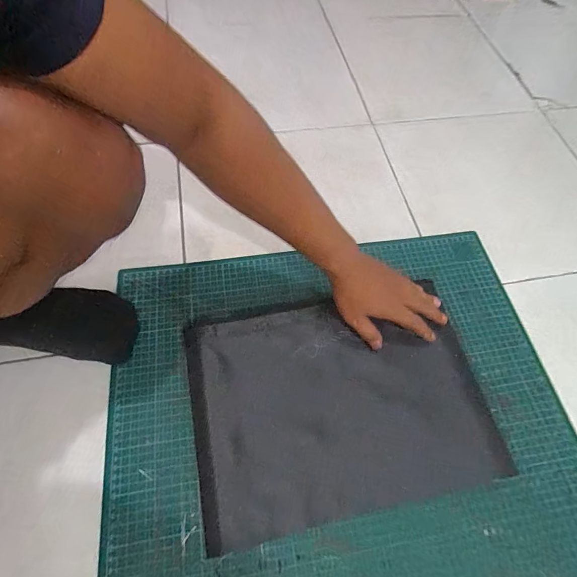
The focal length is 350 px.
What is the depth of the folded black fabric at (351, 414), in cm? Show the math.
Opposite edges: (195, 450), (473, 372)
Actual span ≈ 37.7 cm
Span in pixels = √((473 - 195)² + (450 - 372)²) = 289 px
Depth = focal length × actual span / span in pixels = 350 × 37.7 / 289 = 45.7 cm
